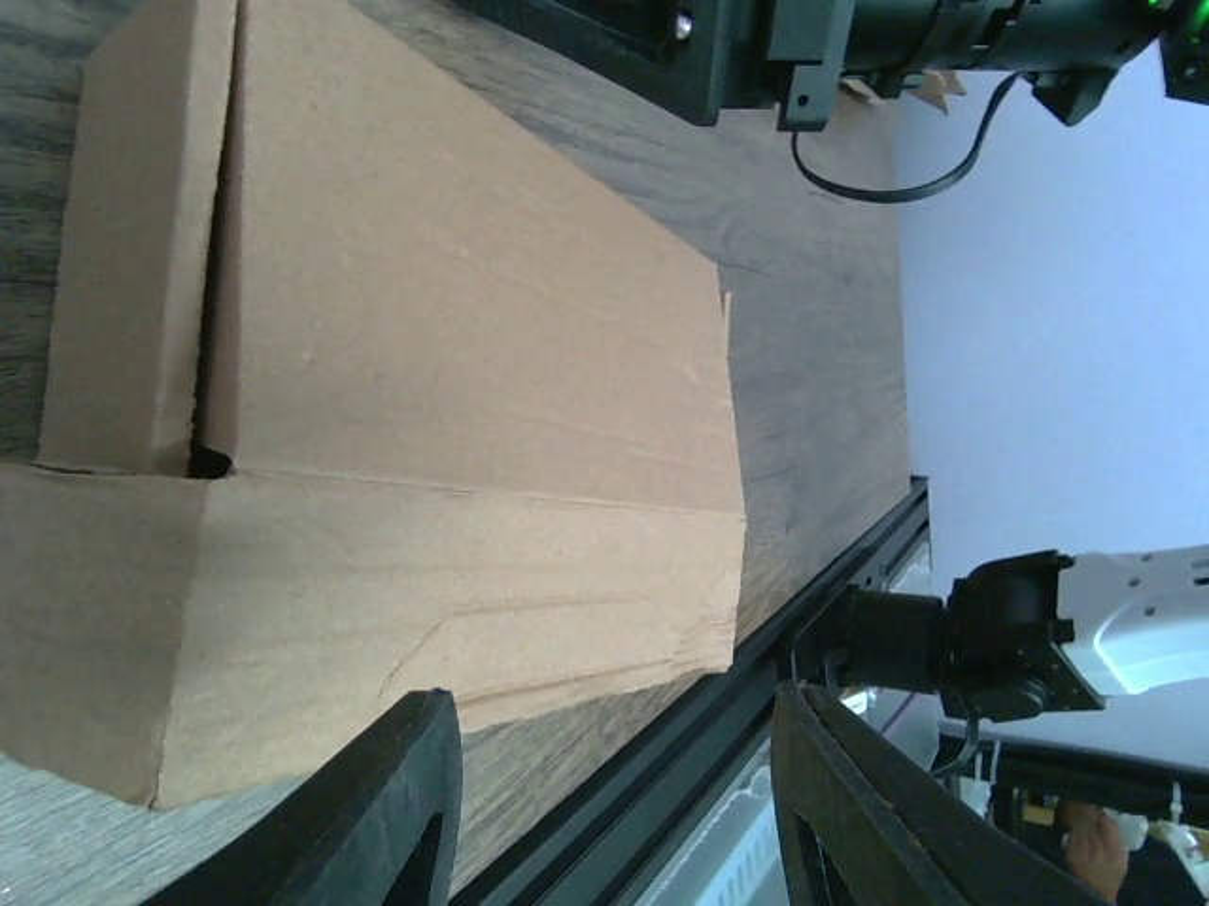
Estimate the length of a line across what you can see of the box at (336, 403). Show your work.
Real span ≈ 18.0 cm
Endpoints: (46, 403), (732, 403)
Span in the image = 732 - 46 = 686 px
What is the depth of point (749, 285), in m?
0.404
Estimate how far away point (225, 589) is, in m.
0.103
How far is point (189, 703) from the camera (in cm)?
10.1
